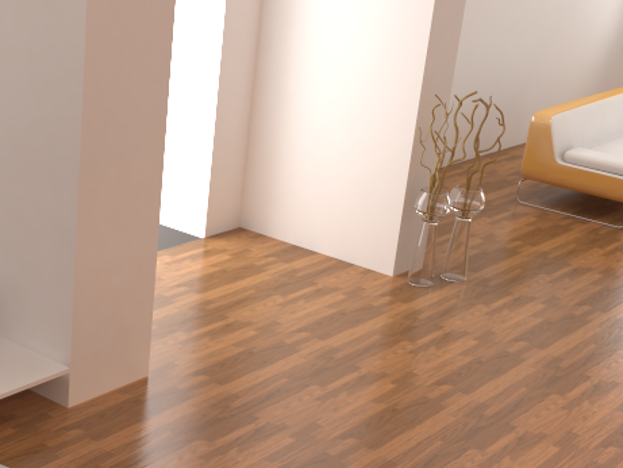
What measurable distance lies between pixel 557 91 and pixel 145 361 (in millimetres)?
6782

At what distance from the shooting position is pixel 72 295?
187 inches

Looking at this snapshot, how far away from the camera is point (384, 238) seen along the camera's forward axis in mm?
6968

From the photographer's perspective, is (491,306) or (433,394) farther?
(491,306)

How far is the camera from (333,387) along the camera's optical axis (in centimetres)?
542

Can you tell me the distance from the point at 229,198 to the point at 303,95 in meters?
0.79

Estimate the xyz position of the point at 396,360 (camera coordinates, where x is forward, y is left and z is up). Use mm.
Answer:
(5809, -408, -610)

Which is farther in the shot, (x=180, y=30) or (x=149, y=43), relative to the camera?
(x=180, y=30)

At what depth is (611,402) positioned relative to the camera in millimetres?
5637

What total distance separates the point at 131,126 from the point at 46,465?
54.4 inches

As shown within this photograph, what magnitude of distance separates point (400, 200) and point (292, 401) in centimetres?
196

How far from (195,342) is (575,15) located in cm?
642

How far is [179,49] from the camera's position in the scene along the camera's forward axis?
23.4 ft

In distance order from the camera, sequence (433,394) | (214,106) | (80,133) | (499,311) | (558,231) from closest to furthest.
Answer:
1. (80,133)
2. (433,394)
3. (499,311)
4. (214,106)
5. (558,231)

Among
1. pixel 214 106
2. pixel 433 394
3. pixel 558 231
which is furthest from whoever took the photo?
pixel 558 231

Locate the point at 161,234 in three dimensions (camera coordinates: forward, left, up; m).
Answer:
(8.09, 1.02, 0.00)

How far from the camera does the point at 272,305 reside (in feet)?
20.8

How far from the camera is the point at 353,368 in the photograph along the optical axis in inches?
223

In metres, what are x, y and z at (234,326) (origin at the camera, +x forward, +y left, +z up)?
(5.97, 0.38, -0.46)

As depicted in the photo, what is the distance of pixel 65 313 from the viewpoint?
4793 mm

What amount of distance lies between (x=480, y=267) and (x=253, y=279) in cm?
149

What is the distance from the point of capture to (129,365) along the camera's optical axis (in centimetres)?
517

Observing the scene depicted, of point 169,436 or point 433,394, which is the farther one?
point 433,394
